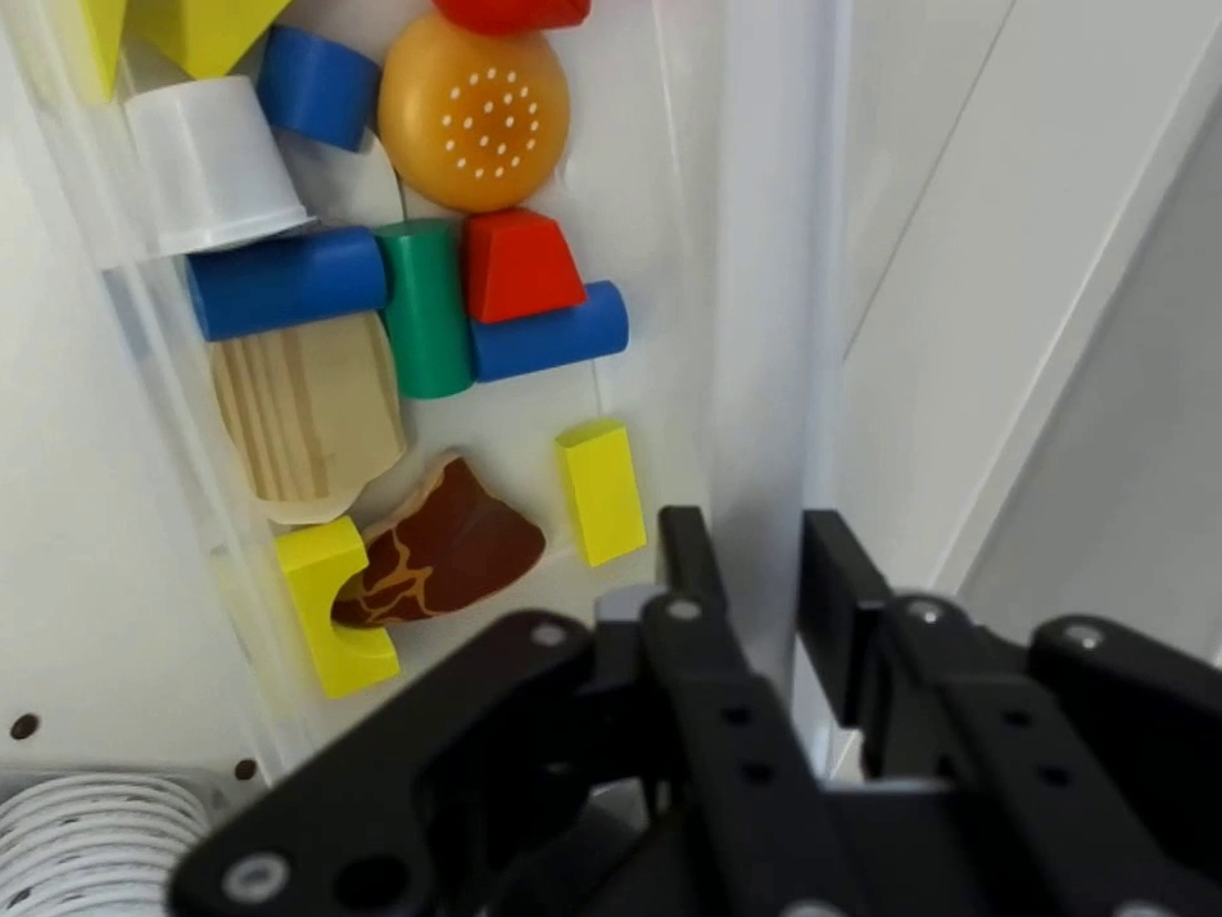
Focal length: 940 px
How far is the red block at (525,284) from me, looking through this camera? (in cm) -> 34.7cm
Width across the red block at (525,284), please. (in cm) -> 3.9cm
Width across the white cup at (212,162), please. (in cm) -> 4.0cm
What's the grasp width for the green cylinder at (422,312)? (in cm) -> 2.8cm
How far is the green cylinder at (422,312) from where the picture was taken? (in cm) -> 33.5cm
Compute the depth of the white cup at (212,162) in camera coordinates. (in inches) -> 11.0in
